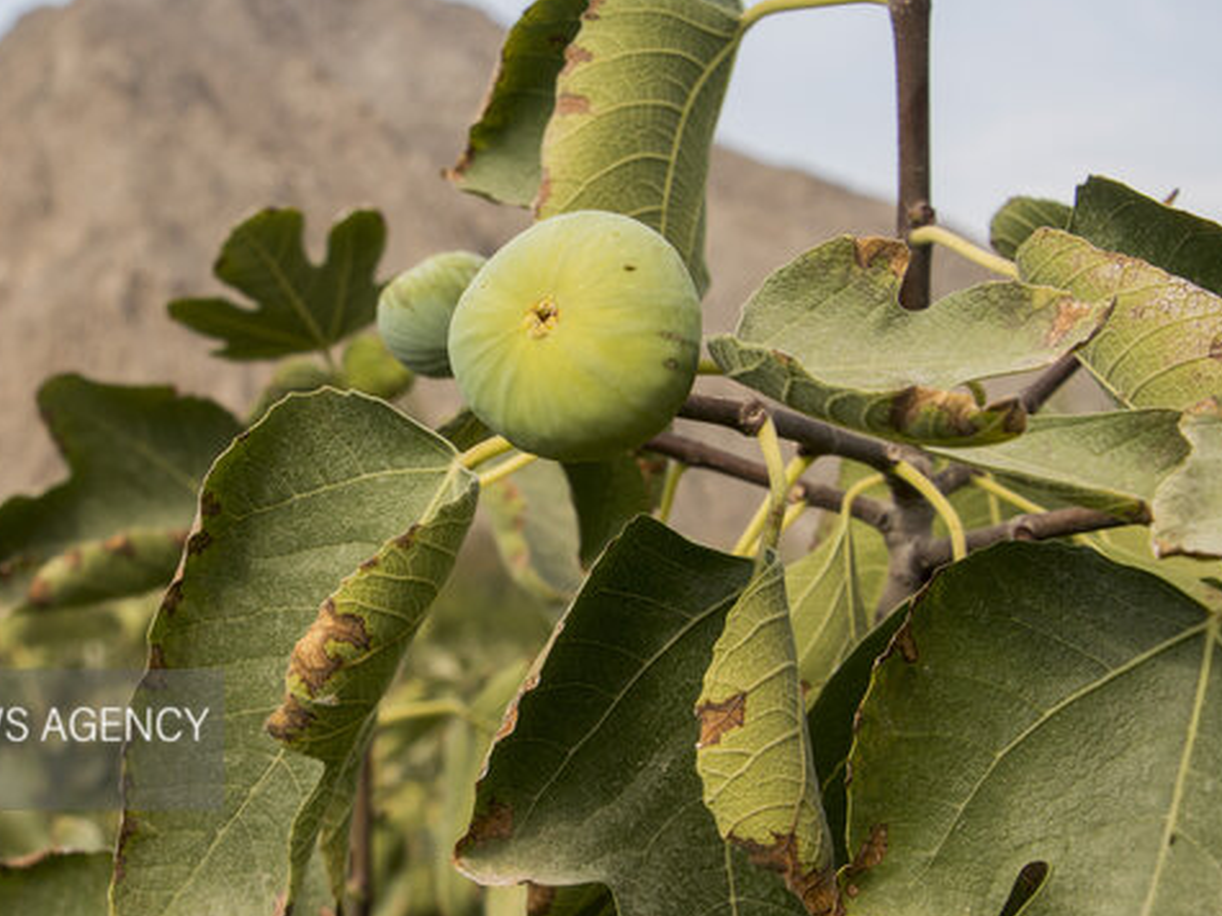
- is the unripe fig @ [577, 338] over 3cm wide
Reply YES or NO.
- YES
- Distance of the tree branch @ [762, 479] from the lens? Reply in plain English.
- About 43cm.
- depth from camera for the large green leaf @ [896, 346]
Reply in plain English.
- Close to 37cm.
